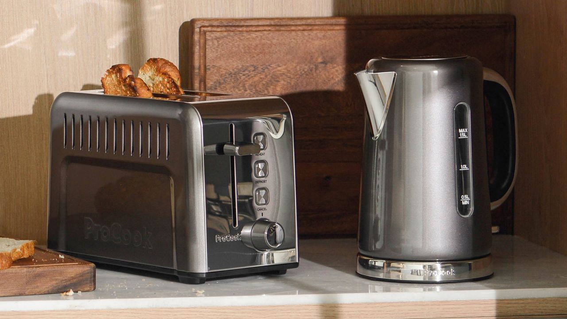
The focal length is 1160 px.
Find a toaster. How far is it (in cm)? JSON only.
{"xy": [173, 183], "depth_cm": 122.7}
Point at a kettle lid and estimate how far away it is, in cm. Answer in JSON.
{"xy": [427, 56], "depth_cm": 127.5}
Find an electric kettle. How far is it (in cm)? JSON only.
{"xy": [432, 168], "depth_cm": 123.1}
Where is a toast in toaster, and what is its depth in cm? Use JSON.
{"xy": [124, 82], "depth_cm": 133.9}
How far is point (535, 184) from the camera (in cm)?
145.9
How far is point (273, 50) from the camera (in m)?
1.513
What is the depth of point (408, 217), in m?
1.236
